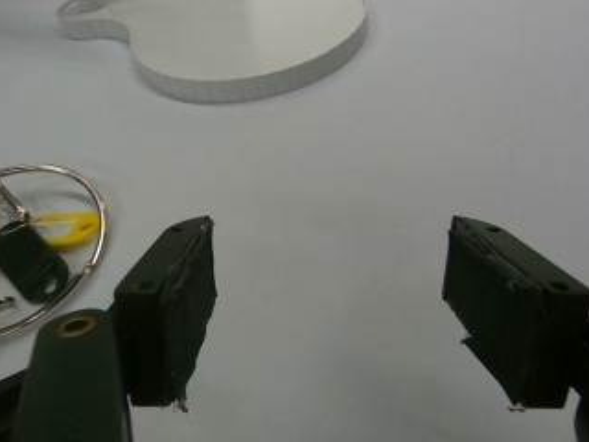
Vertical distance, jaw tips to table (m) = 0.052
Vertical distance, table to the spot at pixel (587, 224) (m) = 0.000
